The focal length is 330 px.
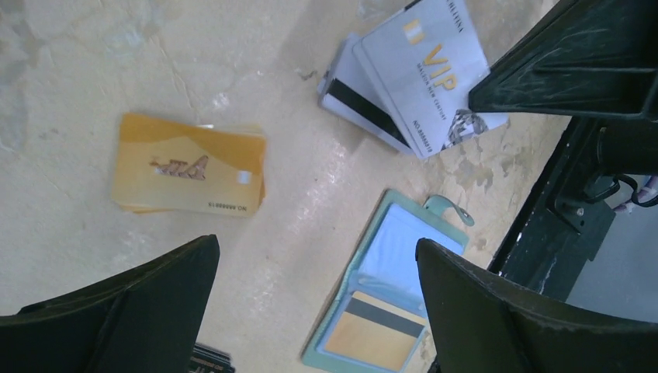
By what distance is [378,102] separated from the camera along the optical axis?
0.827 feet

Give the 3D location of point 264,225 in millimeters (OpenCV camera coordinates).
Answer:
(-51, 27, 245)

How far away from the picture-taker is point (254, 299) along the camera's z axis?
24.9 centimetres

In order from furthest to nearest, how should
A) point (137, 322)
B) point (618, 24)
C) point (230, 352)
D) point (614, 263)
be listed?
point (614, 263)
point (230, 352)
point (618, 24)
point (137, 322)

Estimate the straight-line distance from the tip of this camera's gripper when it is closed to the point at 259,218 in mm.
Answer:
105

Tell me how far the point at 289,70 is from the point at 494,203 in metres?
0.23

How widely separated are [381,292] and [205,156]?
6.90 inches

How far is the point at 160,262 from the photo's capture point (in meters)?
0.11

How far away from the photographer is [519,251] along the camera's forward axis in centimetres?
34.7

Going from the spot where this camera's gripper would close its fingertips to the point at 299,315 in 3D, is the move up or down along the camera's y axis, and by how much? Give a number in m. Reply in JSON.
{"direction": "down", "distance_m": 0.076}

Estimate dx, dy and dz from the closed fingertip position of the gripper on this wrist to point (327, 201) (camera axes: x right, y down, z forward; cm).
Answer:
(0.3, -1.5, 11.3)

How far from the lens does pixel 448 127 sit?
0.20 m

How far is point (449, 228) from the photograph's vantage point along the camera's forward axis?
0.31m

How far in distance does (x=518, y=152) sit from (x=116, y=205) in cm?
35.0

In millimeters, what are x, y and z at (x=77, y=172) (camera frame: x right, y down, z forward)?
(-153, -10, 197)

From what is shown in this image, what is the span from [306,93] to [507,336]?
20.8 cm

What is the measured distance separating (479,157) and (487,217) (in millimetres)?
61

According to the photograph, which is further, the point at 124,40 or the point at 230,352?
the point at 230,352

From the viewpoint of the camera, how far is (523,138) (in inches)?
13.16

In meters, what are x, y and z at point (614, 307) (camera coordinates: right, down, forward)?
(0.359, 0.151, 0.422)

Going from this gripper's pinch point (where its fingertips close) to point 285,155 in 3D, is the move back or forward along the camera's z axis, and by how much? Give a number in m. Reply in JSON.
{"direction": "forward", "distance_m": 0.096}

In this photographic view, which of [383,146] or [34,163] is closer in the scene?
[34,163]

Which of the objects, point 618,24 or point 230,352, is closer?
point 618,24

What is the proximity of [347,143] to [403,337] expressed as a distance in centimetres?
17.9

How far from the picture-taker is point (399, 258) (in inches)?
11.16

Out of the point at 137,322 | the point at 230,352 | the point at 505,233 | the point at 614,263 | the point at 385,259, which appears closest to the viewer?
the point at 137,322

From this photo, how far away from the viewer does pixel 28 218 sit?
0.19m
